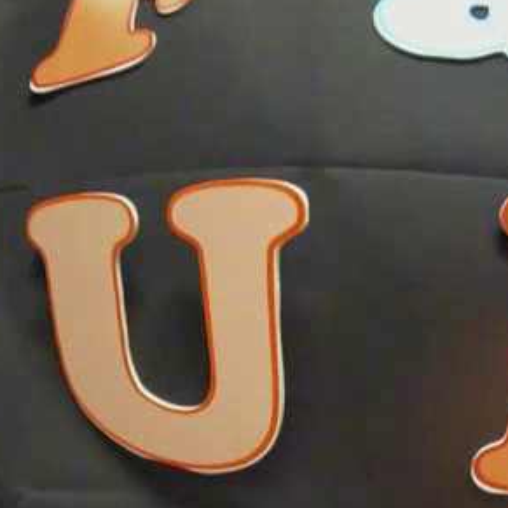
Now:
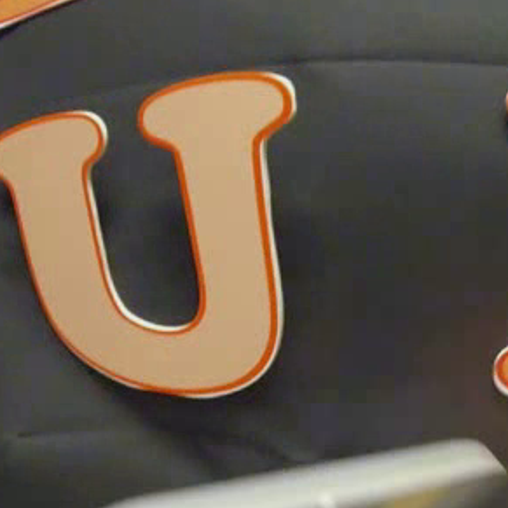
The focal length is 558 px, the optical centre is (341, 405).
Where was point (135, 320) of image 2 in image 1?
[149, 396]
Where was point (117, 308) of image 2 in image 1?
[134, 383]
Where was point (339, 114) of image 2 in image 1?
[348, 218]
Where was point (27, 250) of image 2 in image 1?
[54, 318]
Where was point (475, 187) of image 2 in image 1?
[467, 295]
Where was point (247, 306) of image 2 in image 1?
[252, 395]
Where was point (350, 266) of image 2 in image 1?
[347, 363]
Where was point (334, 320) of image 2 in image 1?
[330, 410]
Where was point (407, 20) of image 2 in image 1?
[418, 133]
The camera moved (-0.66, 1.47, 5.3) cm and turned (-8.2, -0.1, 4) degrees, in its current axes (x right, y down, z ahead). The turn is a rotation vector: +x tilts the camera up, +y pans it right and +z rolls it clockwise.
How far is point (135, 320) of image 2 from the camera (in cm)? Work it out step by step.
In image 1: (149, 396)
Lens distortion: too large to triangulate
Depth ~ 51.6 cm
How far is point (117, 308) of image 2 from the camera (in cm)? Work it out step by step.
In image 1: (134, 383)
Lens distortion: too large to triangulate
Depth ~ 51.4 cm
